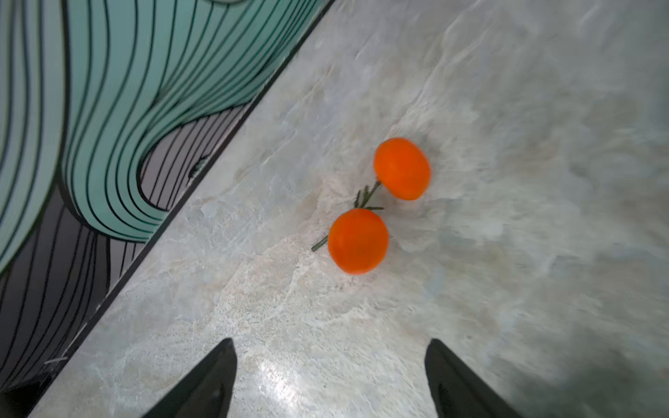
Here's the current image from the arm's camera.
| fingers to the orange at column 402, row 170 forward along the gripper's pointing direction (centimeters) | 9.8 |
| the orange at column 402, row 170 L-R distance from jaws (centimeters; count right as positive) | 5.1 |
